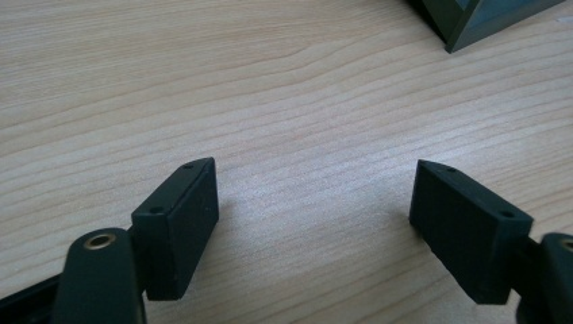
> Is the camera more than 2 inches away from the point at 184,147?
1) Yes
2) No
1)
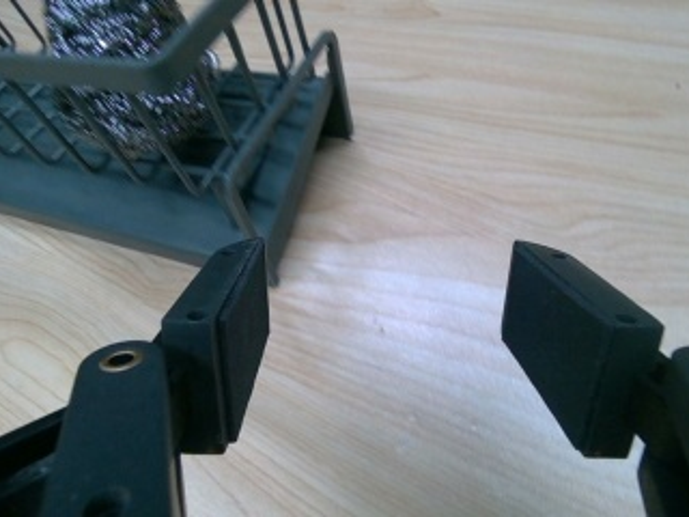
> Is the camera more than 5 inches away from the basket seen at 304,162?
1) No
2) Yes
2)
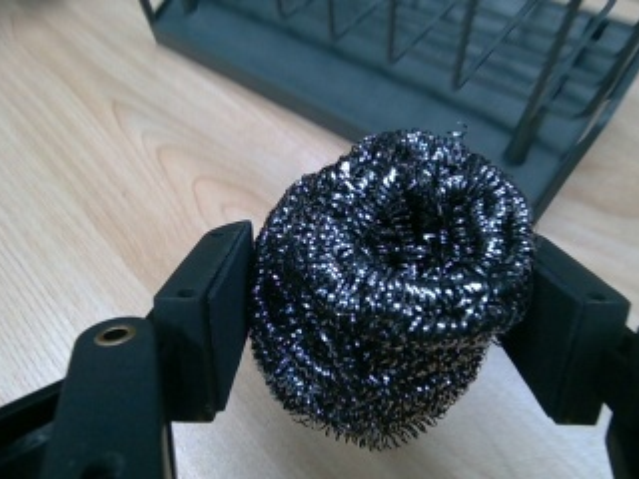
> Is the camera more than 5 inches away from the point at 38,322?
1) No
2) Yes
2)
